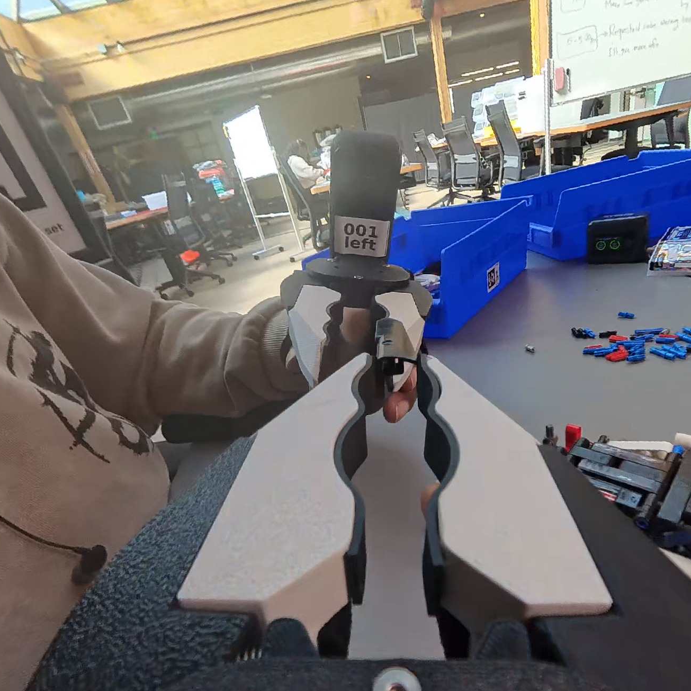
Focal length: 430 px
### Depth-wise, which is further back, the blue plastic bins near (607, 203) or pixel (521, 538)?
Probably the blue plastic bins near (607, 203).

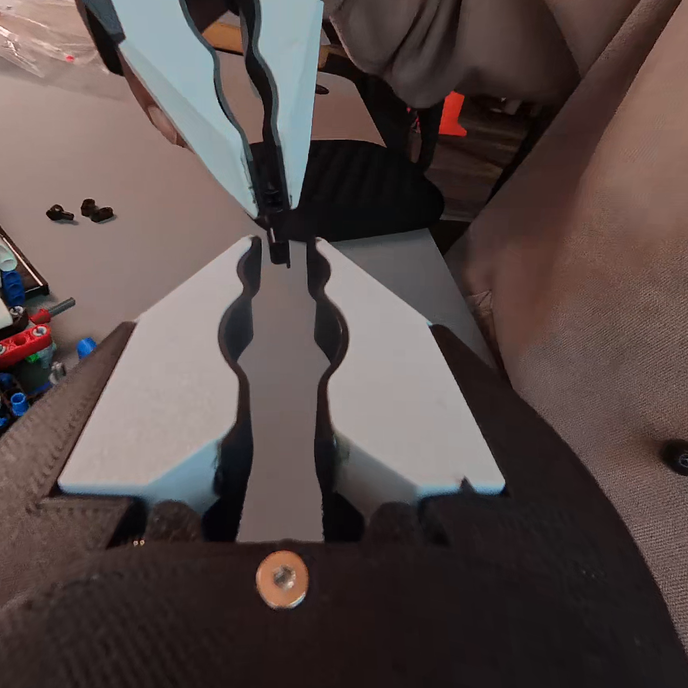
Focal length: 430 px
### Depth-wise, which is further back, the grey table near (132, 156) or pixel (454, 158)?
Probably pixel (454, 158).

